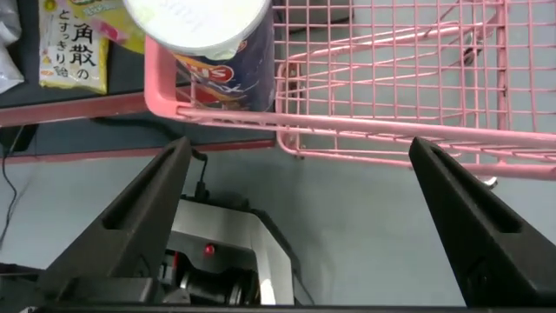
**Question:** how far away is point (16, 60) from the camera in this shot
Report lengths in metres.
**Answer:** Its depth is about 0.525 m.

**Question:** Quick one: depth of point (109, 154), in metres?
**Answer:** The camera is 1.002 m from point (109, 154).

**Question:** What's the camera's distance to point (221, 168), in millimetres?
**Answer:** It's 981 mm away.

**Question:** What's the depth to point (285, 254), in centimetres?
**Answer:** About 76.4 cm.

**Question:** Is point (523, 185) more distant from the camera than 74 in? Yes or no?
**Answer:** no

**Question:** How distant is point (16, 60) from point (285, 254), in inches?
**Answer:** Approximately 28.1 in.

